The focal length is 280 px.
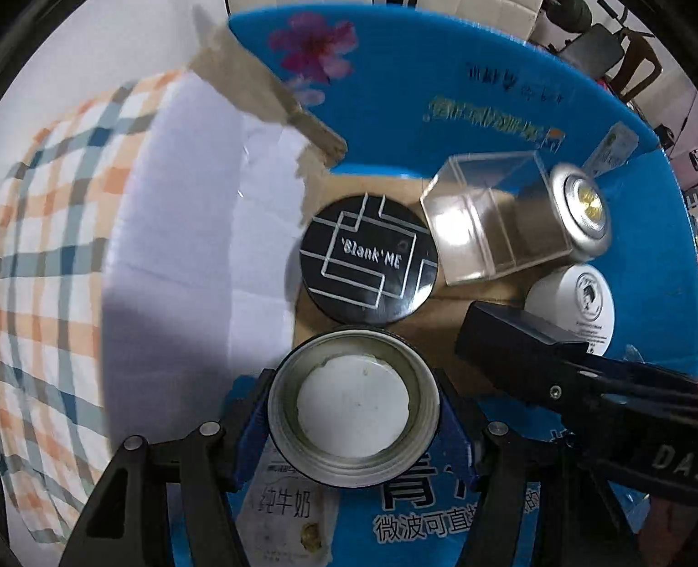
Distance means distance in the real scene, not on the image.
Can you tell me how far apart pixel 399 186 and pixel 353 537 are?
20.0 centimetres

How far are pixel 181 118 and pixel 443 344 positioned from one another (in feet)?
0.609

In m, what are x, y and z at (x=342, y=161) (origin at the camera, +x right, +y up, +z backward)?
(-0.004, 0.082, -0.177)

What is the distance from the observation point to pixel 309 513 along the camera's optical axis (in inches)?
3.36

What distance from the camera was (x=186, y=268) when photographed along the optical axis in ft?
0.326

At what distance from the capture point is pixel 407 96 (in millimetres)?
134

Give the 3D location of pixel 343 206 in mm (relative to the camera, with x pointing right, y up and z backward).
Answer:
(-3, 42, -149)

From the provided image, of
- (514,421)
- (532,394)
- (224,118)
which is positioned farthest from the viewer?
(514,421)

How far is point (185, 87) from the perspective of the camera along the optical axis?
0.079 meters

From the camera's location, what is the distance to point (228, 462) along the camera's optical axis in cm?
6.1

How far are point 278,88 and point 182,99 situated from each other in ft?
0.215

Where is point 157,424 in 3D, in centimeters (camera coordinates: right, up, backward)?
(-7.1, -5.1, -7.6)

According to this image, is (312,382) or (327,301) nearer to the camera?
(312,382)

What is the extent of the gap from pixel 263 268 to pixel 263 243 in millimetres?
14

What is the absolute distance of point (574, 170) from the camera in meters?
0.132

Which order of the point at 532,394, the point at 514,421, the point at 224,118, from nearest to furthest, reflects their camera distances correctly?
the point at 532,394 → the point at 224,118 → the point at 514,421

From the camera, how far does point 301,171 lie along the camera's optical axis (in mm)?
162

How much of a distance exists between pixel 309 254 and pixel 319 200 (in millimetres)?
52

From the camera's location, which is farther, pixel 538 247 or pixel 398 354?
pixel 538 247

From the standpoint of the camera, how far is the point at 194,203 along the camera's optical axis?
0.101 metres

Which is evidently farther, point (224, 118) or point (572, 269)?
point (572, 269)

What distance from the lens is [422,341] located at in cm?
16.9

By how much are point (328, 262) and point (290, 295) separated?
0.037m
